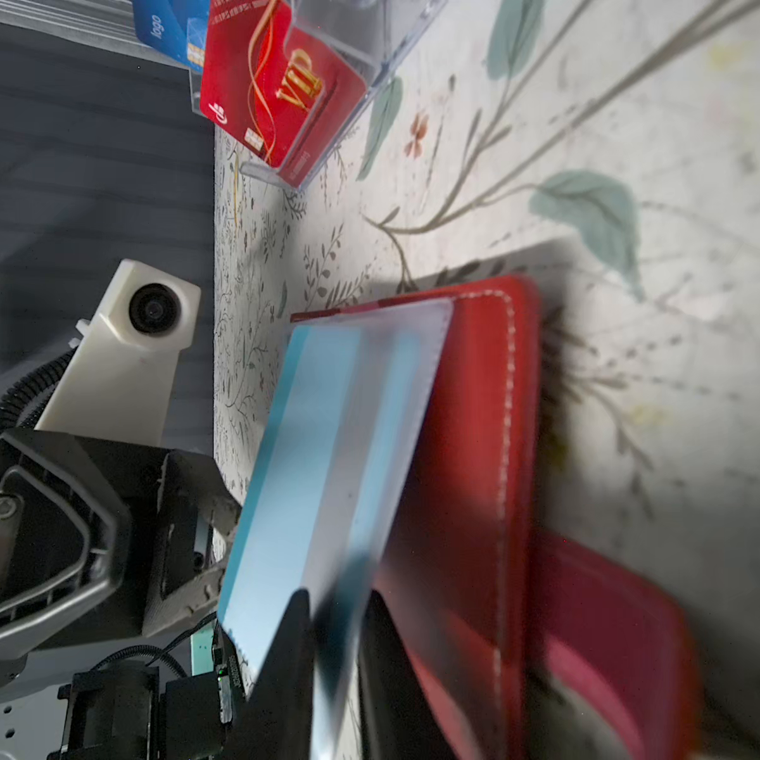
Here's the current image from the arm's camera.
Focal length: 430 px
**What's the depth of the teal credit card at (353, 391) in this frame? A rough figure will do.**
5 inches

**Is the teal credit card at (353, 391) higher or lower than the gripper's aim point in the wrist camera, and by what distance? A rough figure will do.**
Up 1 inch

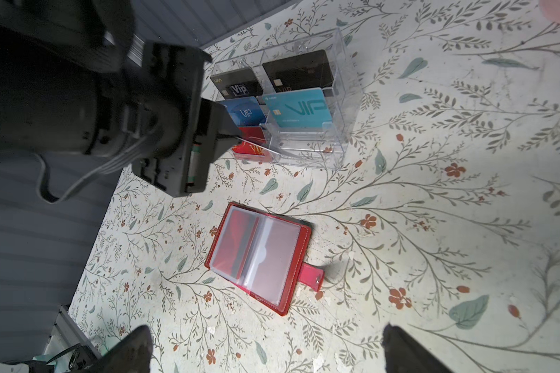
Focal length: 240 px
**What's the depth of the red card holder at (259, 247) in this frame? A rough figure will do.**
13 inches

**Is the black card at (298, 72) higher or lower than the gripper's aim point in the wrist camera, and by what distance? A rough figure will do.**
Up 4 inches

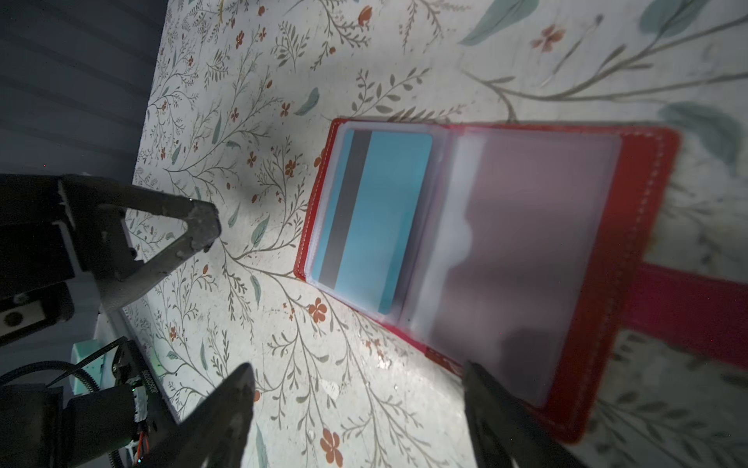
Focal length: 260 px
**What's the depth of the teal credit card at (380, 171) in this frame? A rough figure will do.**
6 inches

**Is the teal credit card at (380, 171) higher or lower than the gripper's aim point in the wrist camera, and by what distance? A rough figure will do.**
Up 2 inches

